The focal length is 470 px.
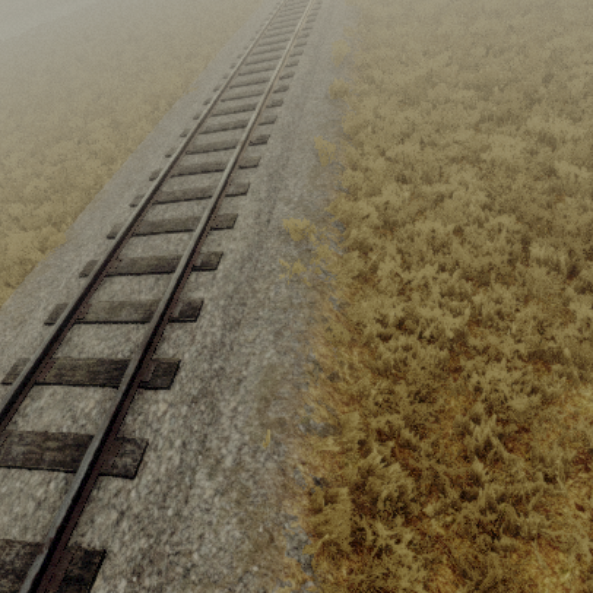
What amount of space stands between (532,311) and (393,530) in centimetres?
326

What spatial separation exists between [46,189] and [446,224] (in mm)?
9761

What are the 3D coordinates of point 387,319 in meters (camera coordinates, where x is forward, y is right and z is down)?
(6.43, 1.18, 0.27)

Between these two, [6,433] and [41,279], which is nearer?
[6,433]

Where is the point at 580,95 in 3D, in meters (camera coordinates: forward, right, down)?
(9.85, 5.79, -4.18)

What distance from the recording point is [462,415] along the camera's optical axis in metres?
5.27

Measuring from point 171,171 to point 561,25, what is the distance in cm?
1136

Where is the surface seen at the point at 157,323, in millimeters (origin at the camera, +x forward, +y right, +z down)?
(6104, -1873, 338)

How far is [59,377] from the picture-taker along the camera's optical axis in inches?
233

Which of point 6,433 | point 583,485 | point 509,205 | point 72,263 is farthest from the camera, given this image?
point 72,263

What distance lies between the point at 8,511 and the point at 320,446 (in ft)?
10.7

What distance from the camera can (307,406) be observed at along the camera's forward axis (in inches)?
213

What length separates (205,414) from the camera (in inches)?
211

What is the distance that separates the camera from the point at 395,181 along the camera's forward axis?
8653 millimetres

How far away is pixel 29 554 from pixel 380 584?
3161 mm

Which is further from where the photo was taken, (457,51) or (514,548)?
(457,51)

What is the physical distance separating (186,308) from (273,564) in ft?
11.0

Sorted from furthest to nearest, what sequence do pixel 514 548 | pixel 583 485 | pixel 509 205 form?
pixel 509 205 > pixel 583 485 > pixel 514 548

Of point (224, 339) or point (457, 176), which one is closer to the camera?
point (224, 339)

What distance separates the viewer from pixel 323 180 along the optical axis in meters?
8.87

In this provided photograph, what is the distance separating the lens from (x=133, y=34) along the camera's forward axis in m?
25.3

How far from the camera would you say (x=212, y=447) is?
16.7 feet

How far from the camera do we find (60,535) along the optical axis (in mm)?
4373
